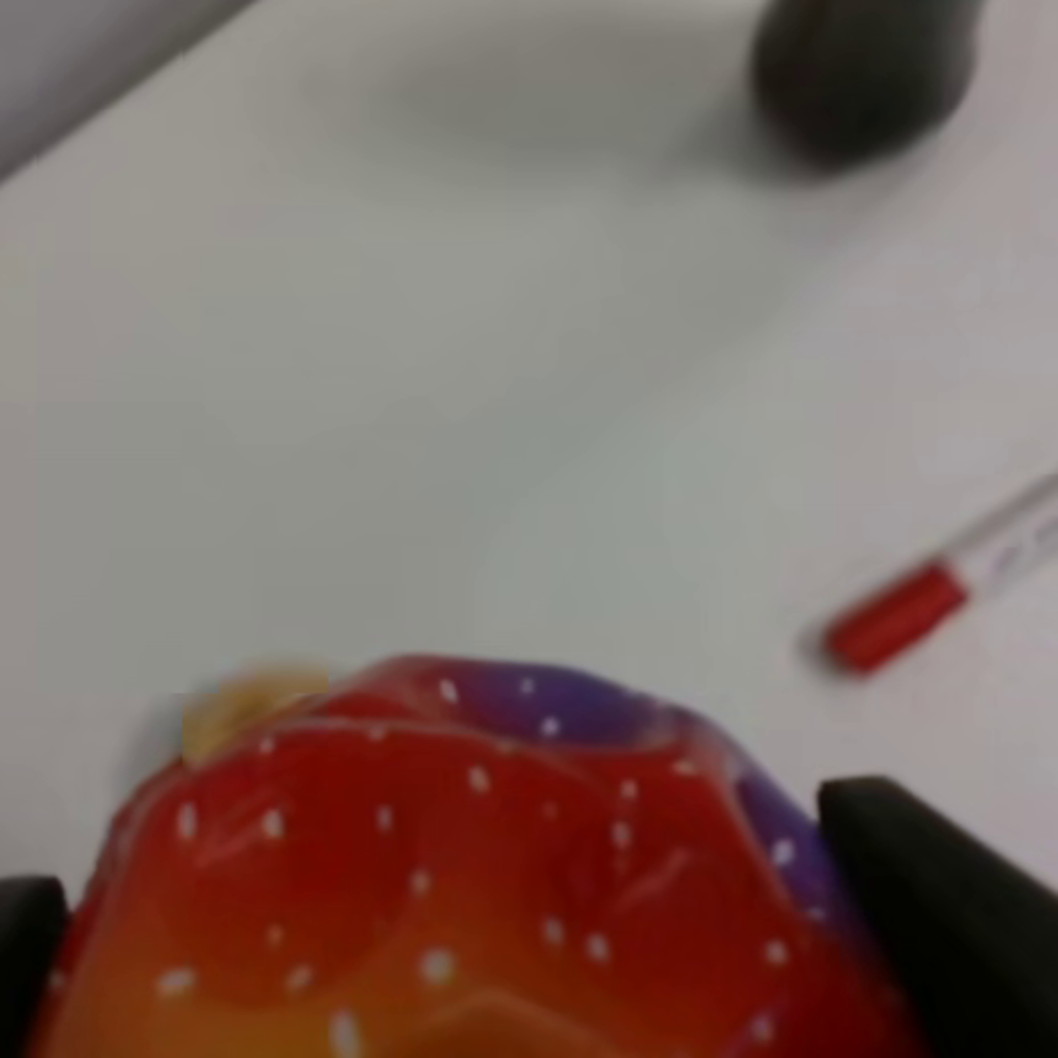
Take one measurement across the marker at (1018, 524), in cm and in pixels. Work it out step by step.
Real size ≈ 1.9 cm
Edges: (1004, 503), (1044, 565)
Size in pixels = sqrt((1044 - 1004)^2 + (565 - 503)^2) = 74 px
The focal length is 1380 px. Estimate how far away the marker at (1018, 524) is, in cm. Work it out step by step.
Depth = focal length * real size / size in pixels = 1380 * 1.9 / 74 = 35.4 cm
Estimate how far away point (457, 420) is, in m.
0.403
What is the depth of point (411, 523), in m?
0.397
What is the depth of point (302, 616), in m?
0.395
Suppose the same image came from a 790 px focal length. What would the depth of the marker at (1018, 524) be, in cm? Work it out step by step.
Depth = focal length * real size / size in pixels = 790 * 1.9 / 74 = 20.3 cm
